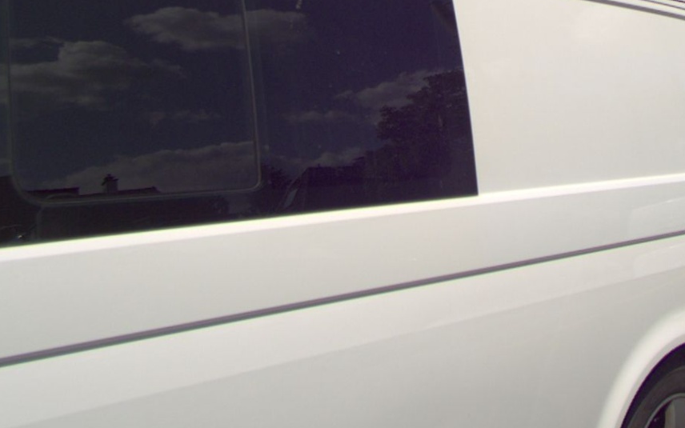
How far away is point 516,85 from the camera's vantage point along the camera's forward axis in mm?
2054

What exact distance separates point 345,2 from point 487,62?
412mm

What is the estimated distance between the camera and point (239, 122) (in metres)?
1.65

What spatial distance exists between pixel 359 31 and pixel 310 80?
0.90 ft

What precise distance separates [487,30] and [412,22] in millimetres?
204

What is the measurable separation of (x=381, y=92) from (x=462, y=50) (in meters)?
0.32

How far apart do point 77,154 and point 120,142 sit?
122 millimetres

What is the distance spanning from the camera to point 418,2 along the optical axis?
2029mm

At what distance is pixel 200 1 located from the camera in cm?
168

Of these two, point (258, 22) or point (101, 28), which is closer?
point (101, 28)

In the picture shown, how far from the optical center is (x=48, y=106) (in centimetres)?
157

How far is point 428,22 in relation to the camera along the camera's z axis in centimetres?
199

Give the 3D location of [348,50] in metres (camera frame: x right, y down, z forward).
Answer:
(0.01, -0.37, 1.85)

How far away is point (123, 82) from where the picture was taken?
1.68 metres

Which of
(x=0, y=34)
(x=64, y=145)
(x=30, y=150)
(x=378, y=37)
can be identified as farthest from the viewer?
(x=378, y=37)

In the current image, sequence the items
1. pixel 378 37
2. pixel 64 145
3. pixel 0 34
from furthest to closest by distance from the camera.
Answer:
1. pixel 378 37
2. pixel 0 34
3. pixel 64 145

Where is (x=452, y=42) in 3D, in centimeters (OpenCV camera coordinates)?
(28, -43, 201)

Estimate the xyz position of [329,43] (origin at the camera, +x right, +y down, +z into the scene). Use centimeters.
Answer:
(-3, -37, 179)

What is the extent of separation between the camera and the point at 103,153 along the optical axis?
1643 mm

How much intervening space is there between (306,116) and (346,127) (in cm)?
11

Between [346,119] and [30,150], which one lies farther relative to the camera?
[346,119]

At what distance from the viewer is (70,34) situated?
5.21 feet
